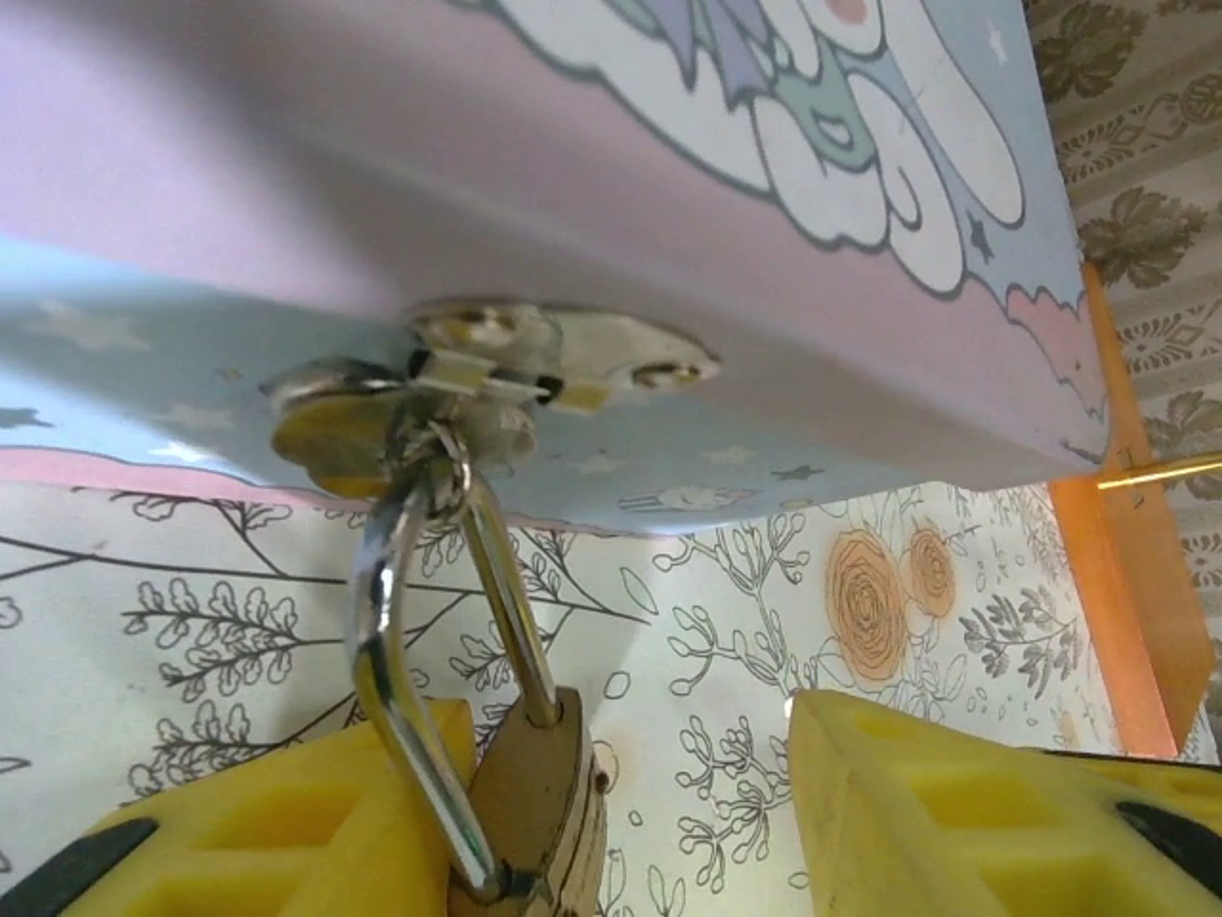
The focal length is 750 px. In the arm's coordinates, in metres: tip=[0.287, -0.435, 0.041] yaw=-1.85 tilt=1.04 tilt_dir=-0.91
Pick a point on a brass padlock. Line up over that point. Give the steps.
Brass padlock: at (541, 793)
Going straight down, the gripper lands at: (509, 729)
Error right in the picture ~ -0.015 m (as if seen from straight overhead; perspective puts the point's pixel right of the landing spot)
Error up in the picture ~ -0.005 m
Picture right, in the arm's axes = (cos(yaw), sin(yaw)) = (cos(-1.85), sin(-1.85)) = (-0.276, -0.961)
Picture up, in the arm's axes = (-sin(yaw), cos(yaw)) = (0.961, -0.276)
Move = error right * picture right + error up * picture up = -0.015 * (-0.276, -0.961) + (-0.005) * (0.961, -0.276) = (-0.001, 0.016) m
Target = tip + move = (0.287, -0.435) + (-0.001, 0.016) = (0.286, -0.419) m
Distance to move = sqrt((-0.001)**2 + 0.016**2) = 0.016 m
Lined up before the move (within 0.02 m)? 0.016 < 0.02, so yes
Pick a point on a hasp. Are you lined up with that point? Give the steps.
Hasp: at (478, 363)
Going straight down, the gripper lands at: (509, 729)
Error right in the picture ~ -0.045 m
Error up in the picture ~ 0.026 m
Picture right, in the arm's axes = (cos(yaw), sin(yaw)) = (cos(-1.85), sin(-1.85)) = (-0.276, -0.961)
Picture up, in the arm's axes = (-sin(yaw), cos(yaw)) = (0.961, -0.276)
Move = error right * picture right + error up * picture up = -0.045 * (-0.276, -0.961) + 0.026 * (0.961, -0.276) = (0.037, 0.036) m
Target = tip + move = (0.287, -0.435) + (0.037, 0.036) = (0.324, -0.399) m
Distance to move = sqrt(0.037**2 + 0.036**2) = 0.052 m
Lined up (within 0.02 m)? 0.052 >= 0.02, so no
